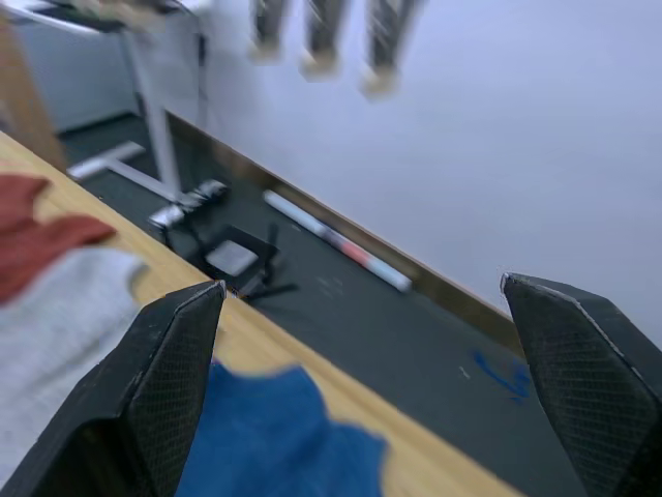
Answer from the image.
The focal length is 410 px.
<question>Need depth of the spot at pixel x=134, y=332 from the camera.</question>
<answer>about 72 millimeters</answer>
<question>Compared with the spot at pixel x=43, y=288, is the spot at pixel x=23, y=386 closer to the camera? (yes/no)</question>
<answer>yes</answer>
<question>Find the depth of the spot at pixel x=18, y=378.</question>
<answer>about 259 millimeters</answer>
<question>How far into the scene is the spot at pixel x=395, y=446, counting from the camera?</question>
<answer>about 251 millimeters</answer>
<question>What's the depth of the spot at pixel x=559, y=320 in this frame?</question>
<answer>about 80 millimeters</answer>
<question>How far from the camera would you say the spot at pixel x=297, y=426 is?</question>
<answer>about 256 millimeters</answer>
